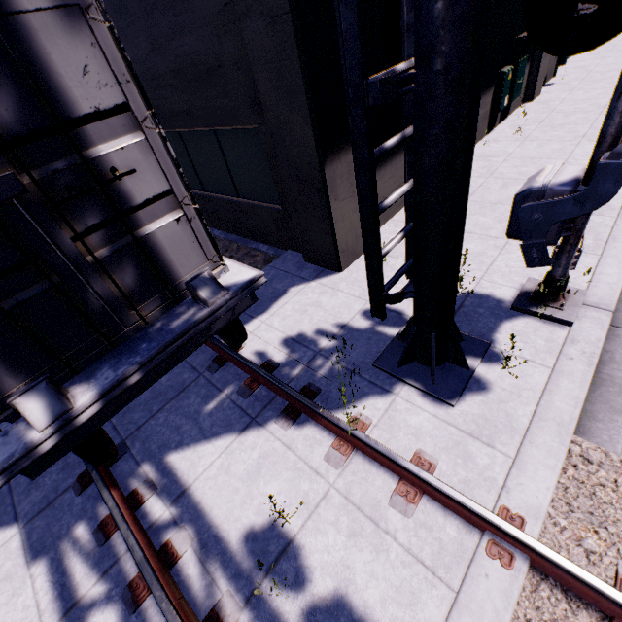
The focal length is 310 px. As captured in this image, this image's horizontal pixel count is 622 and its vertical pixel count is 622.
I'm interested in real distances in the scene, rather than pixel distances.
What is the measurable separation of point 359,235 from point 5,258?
4813 mm

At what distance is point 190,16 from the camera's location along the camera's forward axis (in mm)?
4688

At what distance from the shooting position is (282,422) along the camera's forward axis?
3.76 meters

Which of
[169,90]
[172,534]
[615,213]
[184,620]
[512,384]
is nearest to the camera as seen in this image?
[184,620]

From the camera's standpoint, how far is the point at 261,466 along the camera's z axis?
3422 millimetres

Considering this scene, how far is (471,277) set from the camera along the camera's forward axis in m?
4.94

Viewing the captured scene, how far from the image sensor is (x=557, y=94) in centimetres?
1086

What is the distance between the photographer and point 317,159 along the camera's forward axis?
4.49 metres

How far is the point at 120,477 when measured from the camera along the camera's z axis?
3686mm

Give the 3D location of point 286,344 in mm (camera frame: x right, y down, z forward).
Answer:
(-376, 509, 4719)

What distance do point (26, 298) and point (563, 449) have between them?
4.87 meters

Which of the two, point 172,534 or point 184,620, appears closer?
point 184,620

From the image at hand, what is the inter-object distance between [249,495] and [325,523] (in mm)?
843

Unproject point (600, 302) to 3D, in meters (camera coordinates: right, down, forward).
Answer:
(3.76, -0.11, 4.04)

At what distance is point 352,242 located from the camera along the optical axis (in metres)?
5.71

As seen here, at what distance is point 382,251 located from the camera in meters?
3.12

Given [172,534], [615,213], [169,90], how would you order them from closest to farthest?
[172,534] < [615,213] < [169,90]

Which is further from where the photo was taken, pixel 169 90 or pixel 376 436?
pixel 169 90

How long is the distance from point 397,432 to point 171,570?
2528 mm

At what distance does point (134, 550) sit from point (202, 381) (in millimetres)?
2032

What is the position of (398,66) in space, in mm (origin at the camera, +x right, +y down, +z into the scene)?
(669, -1860, 2367)

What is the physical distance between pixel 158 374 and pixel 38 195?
181 cm

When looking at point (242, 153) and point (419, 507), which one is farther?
point (242, 153)
